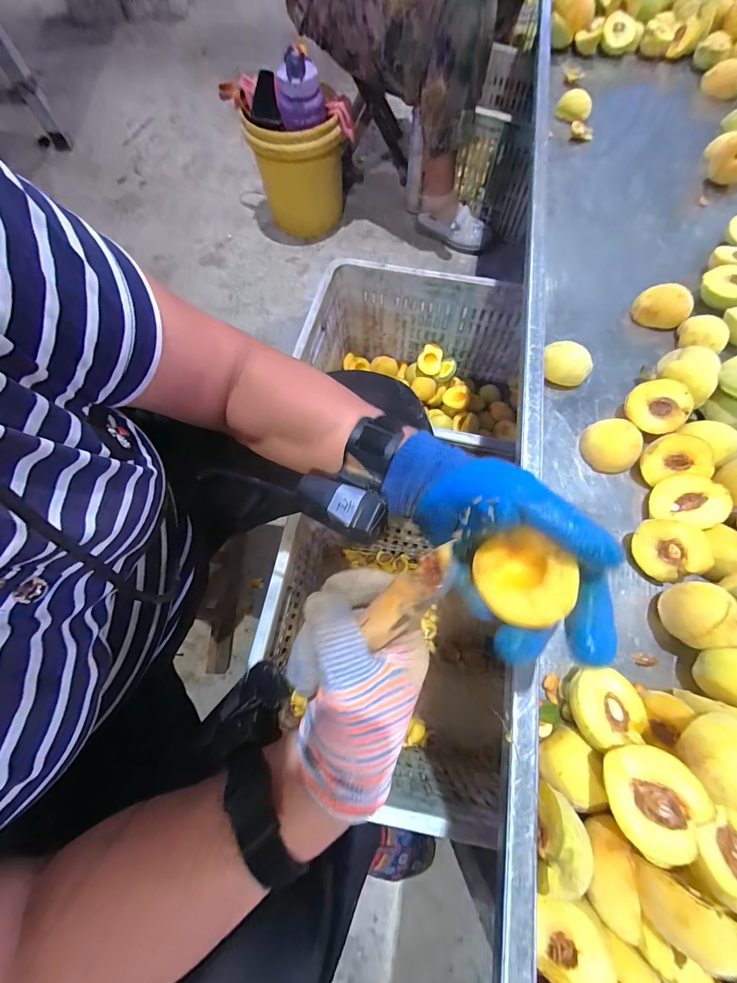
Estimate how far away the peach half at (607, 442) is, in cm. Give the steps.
Endpoints: (578, 446), (643, 446)
Physical size ≈ 7.0 cm
Size in the image = 643 − 578 = 65 px
Focal length ≈ 360 px
Depth = focal length × physical size / size in the image = 360 × 7.0 / 65 = 38.8 cm
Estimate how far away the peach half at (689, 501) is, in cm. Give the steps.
Endpoints: (650, 491), (732, 509)
Physical size ≈ 8.6 cm
Size in the image = √((732 − 650)² + (509 − 491)²) = 84 px
Depth = focal length × physical size / size in the image = 360 × 8.6 / 84 = 36.9 cm
